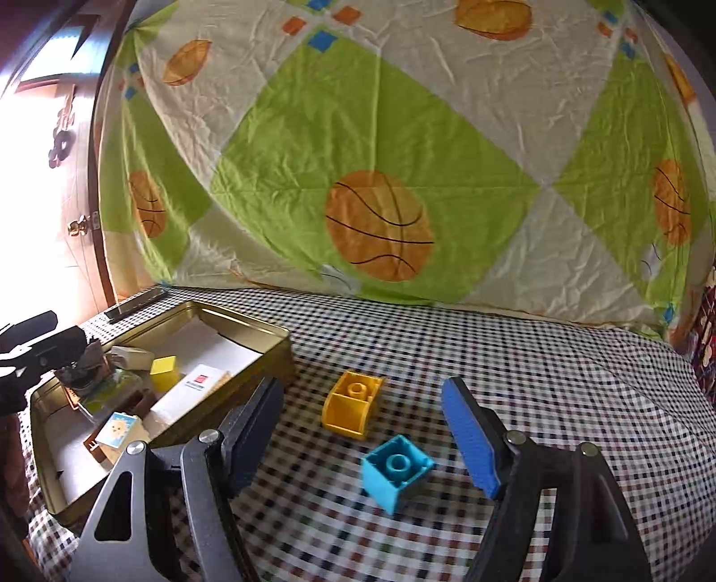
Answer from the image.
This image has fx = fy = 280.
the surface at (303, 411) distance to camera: 0.234m
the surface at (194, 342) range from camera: 0.312m
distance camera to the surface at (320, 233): 0.398m
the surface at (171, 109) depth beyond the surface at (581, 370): 0.077m
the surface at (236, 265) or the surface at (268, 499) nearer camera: The surface at (268, 499)
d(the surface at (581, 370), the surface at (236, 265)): 0.585m
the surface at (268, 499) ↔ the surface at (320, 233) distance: 0.348m
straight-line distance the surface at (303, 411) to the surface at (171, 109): 0.600m
